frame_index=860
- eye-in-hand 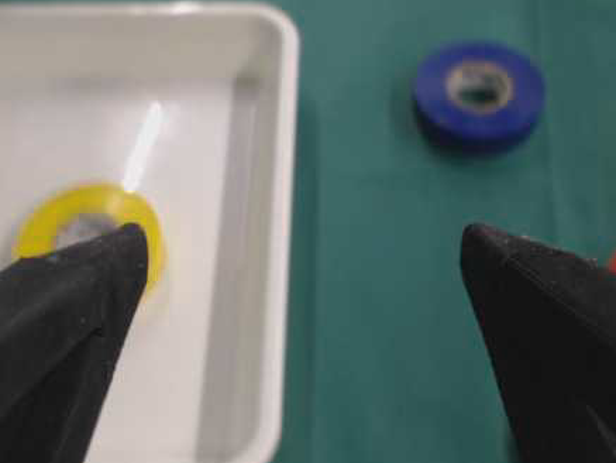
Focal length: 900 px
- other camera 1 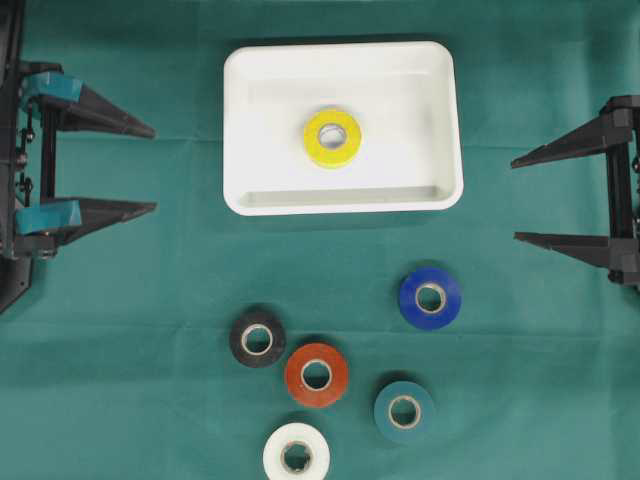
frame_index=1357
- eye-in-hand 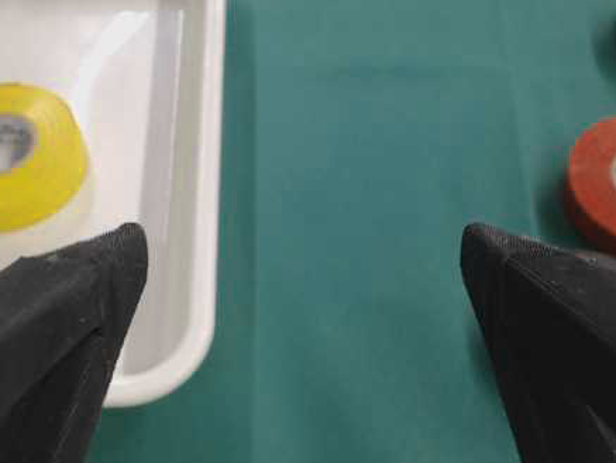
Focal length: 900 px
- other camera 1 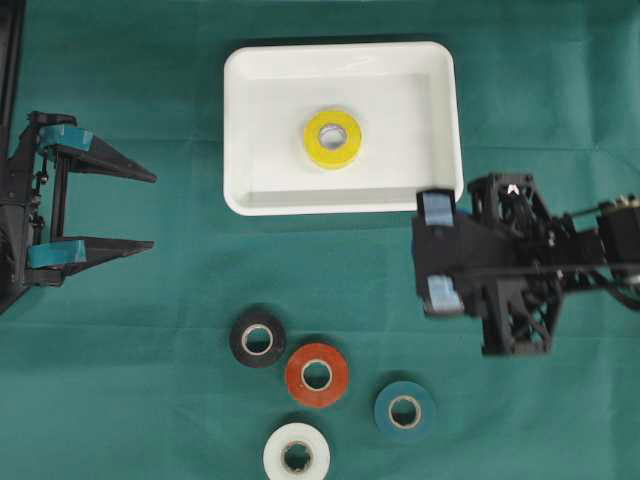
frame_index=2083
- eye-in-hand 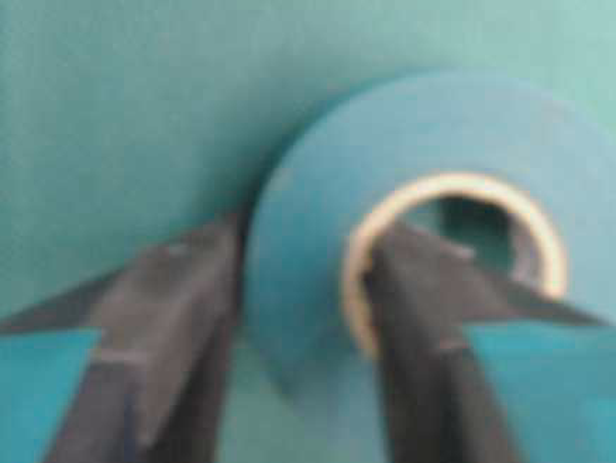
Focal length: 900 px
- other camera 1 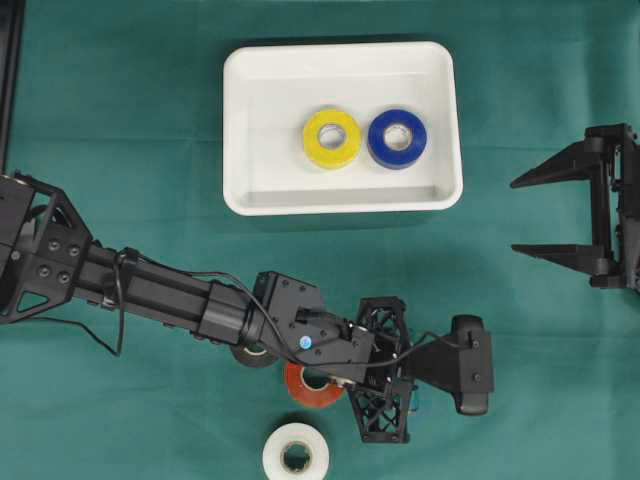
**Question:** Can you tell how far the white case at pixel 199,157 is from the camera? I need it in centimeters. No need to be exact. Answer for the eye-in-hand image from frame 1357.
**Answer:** 38cm

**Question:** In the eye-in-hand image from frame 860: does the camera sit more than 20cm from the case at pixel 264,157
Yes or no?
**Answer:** yes

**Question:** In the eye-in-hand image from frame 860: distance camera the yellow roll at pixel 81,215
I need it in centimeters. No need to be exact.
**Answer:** 47cm

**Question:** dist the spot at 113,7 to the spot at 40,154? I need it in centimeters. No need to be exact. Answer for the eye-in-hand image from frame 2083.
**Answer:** 3cm

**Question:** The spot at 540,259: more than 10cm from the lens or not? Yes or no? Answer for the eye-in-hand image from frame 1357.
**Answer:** yes

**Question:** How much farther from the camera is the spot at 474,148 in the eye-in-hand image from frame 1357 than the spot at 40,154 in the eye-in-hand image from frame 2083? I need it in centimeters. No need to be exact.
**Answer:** 28cm

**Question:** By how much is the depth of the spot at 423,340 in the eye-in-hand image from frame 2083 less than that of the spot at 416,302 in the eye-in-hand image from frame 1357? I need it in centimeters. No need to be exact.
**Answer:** 29cm

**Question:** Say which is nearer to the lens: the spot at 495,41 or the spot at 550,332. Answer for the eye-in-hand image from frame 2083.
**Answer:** the spot at 550,332

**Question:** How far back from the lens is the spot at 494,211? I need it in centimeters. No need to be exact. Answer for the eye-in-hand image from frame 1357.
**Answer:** 41cm

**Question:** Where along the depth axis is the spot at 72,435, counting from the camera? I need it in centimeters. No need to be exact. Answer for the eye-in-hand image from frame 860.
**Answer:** 13cm

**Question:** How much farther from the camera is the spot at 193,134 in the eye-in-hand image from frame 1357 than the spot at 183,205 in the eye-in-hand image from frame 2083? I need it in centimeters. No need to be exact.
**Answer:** 24cm

